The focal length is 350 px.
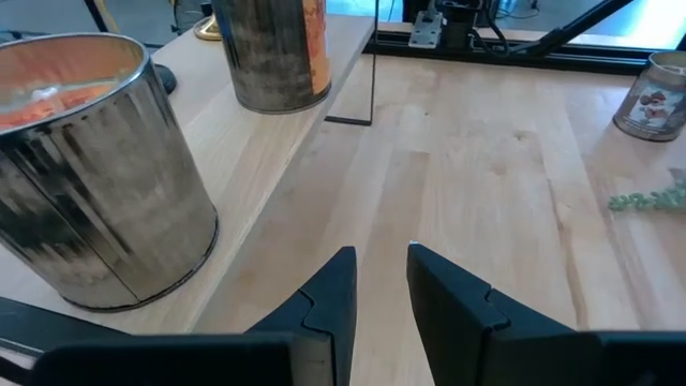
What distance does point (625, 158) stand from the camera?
432mm

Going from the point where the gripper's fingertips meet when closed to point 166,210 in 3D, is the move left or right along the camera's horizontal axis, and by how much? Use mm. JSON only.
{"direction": "left", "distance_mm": 79}

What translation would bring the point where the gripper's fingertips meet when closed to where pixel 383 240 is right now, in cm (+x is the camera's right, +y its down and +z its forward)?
(2.8, 2.5, 24.4)

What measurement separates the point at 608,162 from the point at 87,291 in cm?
52.4

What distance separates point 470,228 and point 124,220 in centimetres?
31.8

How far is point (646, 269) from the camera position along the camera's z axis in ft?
1.052

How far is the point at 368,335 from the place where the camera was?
0.940 ft

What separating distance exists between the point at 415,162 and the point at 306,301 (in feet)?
1.264

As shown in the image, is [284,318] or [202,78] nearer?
[284,318]

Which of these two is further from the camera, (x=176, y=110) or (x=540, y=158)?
(x=540, y=158)

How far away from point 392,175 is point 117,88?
0.343m

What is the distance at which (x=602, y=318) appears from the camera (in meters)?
0.289

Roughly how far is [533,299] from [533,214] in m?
0.104

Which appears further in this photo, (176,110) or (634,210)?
(634,210)

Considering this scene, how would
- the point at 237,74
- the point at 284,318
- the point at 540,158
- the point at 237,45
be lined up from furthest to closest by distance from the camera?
the point at 540,158, the point at 237,74, the point at 237,45, the point at 284,318

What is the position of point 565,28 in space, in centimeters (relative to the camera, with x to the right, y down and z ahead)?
(36.4, -28.0, 57.0)

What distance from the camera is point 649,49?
0.604 m

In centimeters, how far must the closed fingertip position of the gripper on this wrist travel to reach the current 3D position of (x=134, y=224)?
8.7

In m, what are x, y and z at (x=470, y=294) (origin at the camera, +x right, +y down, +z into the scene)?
(0.026, 0.020, 0.071)

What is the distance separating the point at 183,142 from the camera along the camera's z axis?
0.474 ft

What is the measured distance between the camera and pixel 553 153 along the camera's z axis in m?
0.442

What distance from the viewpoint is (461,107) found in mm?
523

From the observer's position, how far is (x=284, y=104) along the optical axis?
246 mm

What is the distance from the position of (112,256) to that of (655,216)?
0.478 m

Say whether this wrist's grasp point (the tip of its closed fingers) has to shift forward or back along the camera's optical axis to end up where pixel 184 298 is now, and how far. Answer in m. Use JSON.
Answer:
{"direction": "forward", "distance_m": 0.040}

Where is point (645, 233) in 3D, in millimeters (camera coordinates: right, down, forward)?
(305, 37, 349)

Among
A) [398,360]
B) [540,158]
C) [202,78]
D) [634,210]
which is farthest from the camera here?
[540,158]
